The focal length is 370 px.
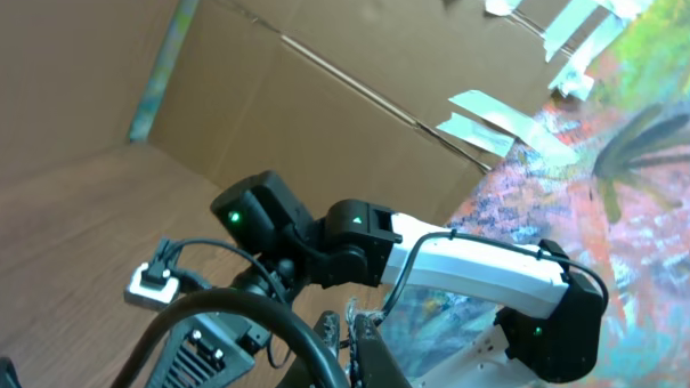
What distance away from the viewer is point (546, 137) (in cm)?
86.2

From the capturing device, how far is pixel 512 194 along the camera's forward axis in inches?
36.30

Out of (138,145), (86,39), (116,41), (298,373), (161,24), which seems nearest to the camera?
(298,373)

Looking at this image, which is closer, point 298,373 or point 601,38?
point 298,373

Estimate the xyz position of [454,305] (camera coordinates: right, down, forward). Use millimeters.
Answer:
(318, 323, 1065)

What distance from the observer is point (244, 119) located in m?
0.968

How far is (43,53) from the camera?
613 millimetres

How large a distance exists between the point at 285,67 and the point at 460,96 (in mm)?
421

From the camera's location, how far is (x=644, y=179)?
85.8cm

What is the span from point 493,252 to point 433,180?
57.6 cm

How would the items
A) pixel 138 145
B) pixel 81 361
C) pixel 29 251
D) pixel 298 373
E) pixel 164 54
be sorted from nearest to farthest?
pixel 298 373 → pixel 81 361 → pixel 29 251 → pixel 164 54 → pixel 138 145

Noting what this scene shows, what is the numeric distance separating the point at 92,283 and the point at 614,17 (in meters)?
1.112

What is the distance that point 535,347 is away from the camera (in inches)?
14.95

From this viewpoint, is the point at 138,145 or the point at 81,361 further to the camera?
the point at 138,145

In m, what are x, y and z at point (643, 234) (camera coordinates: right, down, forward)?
(0.743, 0.101, 0.901)

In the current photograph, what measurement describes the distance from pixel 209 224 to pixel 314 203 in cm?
27.5

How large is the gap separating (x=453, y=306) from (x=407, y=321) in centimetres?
14.4

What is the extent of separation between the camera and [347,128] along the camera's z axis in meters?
0.927

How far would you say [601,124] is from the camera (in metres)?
0.835

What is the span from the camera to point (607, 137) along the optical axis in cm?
84.1

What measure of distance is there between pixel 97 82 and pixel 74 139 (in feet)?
0.450

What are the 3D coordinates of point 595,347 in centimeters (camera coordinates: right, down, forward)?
(25.3, 15.4, 36.4)

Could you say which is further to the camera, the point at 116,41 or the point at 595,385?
the point at 595,385
